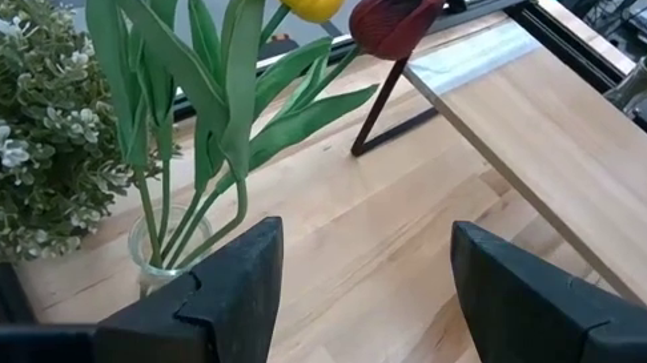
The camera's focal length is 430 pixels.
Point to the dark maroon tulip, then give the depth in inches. (x=397, y=15), 7.4 inches
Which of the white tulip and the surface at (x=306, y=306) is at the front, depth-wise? I'd need a view that shows the white tulip, and this one doesn't.
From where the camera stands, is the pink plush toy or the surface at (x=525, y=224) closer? There isn't a pink plush toy in this view.
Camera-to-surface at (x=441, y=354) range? 16.0 inches
